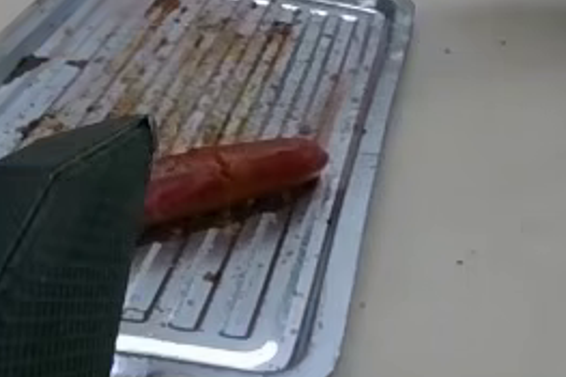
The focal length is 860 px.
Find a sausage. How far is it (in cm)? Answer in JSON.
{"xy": [237, 179], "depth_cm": 24.0}
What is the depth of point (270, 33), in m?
0.34
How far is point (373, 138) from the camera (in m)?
0.28
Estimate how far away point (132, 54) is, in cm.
31.2
